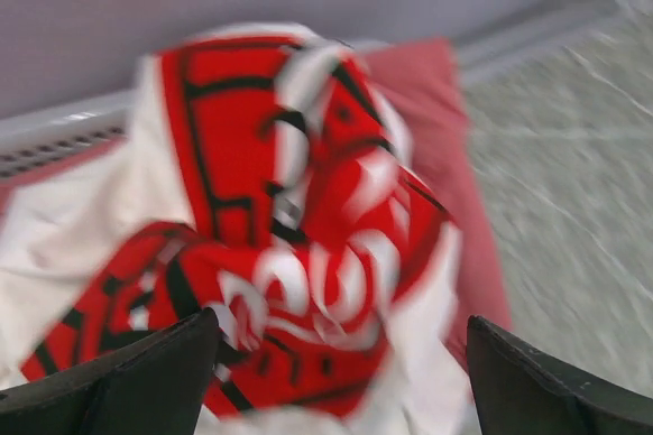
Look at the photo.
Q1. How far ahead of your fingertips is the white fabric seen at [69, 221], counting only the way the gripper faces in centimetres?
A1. Around 6.8 centimetres to go.

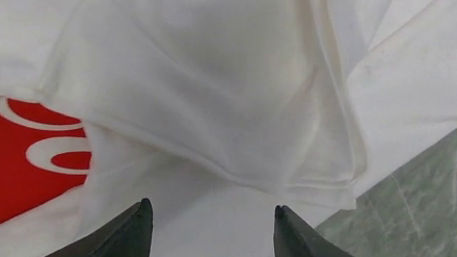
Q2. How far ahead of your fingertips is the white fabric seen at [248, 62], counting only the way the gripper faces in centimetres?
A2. Around 8.7 centimetres to go.

